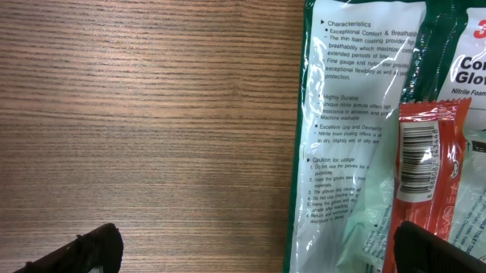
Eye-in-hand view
What two moves in the plane normal to the approach direction would put the TCP in line with the package at (360, 32)?
0.049 metres to the right; 0.066 metres up
Figure out the three-component gripper-frame offset to the red pack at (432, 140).
0.067 metres to the right; 0.031 metres up; 0.019 metres forward
How far is the package at (360, 32) beyond where the jaws currently end, along the gripper axis?
0.064 metres
